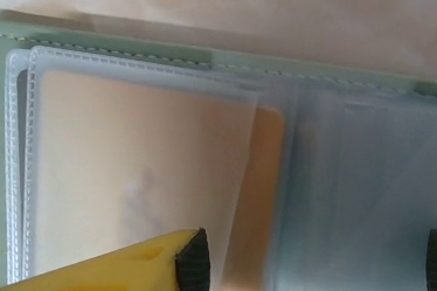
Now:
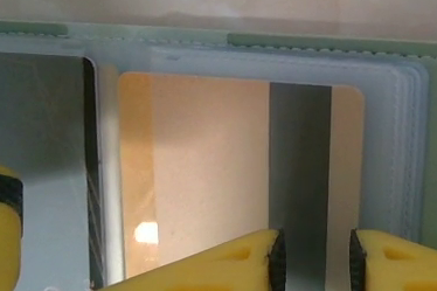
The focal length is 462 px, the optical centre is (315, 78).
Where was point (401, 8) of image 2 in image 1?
out of view
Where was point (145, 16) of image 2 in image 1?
[304, 49]
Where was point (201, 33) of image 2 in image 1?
[372, 73]
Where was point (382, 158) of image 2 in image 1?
out of view
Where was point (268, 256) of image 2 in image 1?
on the gripper
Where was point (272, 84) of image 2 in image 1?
out of view
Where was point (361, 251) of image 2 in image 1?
on the gripper
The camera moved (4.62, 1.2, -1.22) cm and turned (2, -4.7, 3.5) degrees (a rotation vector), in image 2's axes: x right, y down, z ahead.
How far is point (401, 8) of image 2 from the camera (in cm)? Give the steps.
Match in image 1: out of view, so can't triangulate
Depth ~ 9.6 cm
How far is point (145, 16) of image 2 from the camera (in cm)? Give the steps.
Match in image 1: (304, 49)
Lens distortion: small
With the camera's turn undone = (304, 49) rotated by (-2, 4.7, -3.5) degrees = (341, 65)
Shift in x = 341 - 145 = 196 px
Pixels from centre = 341 - 315 = 26 px
Depth = (focal length * move right - pixels from centre * move ahead) / shift = (462 * 4.62 - 26 * (-1.22)) / 196 = (2134.44 - (-31.72)) / 196 = 2166.16 / 196 = 11.1 cm
